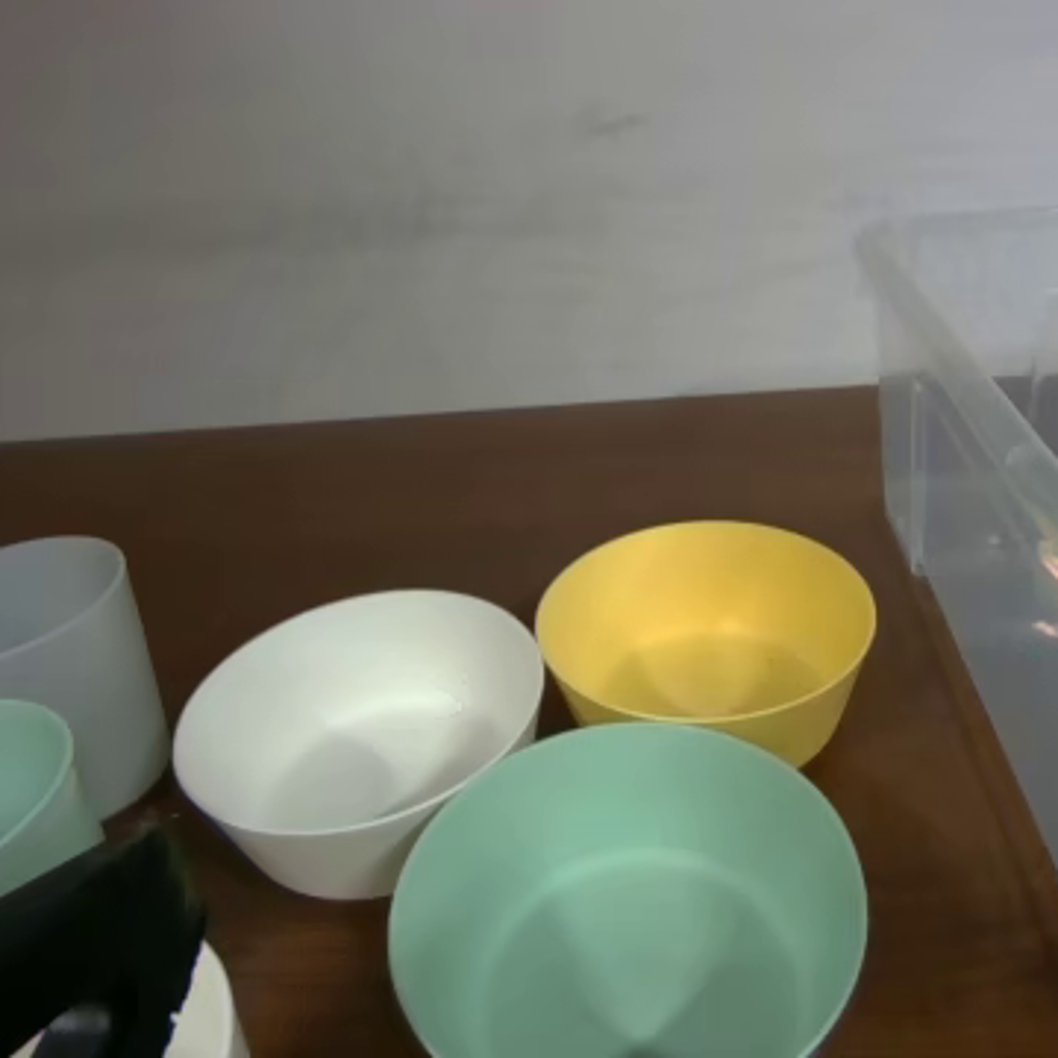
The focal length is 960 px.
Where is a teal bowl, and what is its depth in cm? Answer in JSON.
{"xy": [633, 886], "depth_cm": 29.0}
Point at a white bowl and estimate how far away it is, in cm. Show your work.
Location: (371, 703)
Edges: (242, 846), (471, 597)
Span in pixels = √((471 − 242)² + (846 − 597)²) = 338 px
Actual span ≈ 11.6 cm
Distance from the camera = focal length × actual span / span in pixels = 960 × 11.6 / 338 = 32.9 cm
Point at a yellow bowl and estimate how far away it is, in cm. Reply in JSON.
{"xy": [709, 618], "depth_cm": 39.8}
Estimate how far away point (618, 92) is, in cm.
53.0
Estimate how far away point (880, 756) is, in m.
0.336
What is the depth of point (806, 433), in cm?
56.3
